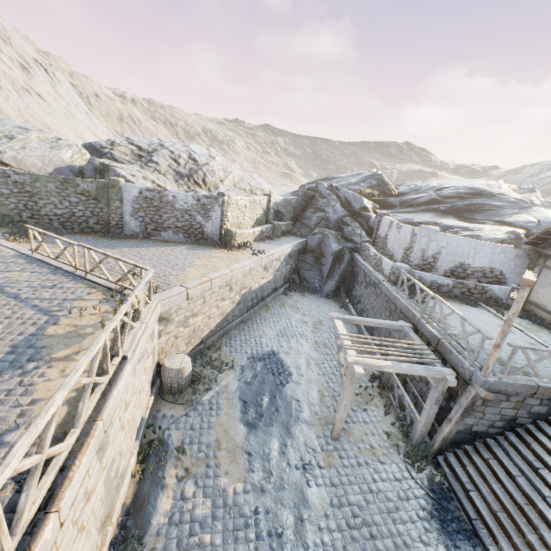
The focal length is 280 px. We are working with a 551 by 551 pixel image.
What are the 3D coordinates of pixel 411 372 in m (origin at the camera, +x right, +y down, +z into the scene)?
(3.99, 2.85, 8.11)

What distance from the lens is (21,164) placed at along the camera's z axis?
16.1m

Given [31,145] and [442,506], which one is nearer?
[442,506]

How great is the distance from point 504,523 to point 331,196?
2097 cm

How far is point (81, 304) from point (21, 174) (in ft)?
37.0

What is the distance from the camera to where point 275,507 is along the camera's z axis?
22.8ft

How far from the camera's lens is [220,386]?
10.5m

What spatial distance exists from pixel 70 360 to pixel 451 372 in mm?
10097

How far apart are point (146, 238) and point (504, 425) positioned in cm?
1810

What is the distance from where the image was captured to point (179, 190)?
21172 millimetres

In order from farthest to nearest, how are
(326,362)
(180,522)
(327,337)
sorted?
(327,337)
(326,362)
(180,522)

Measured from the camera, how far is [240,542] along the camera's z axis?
6191 mm

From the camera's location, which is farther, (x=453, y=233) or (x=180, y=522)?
(x=453, y=233)

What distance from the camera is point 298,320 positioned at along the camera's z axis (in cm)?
1644

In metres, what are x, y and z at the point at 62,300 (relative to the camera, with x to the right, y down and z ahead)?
(-6.66, 0.77, 8.61)

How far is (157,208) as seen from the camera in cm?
1616

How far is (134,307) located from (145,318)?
1252 millimetres

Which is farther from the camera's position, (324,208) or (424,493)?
(324,208)

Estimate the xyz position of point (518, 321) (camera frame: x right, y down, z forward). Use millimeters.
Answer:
(10808, 2047, 12242)

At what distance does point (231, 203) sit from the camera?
17.0m

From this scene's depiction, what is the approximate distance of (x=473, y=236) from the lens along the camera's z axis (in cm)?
1684

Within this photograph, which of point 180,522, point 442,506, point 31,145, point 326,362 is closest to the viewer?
point 180,522

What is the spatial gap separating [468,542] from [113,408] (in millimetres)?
9012
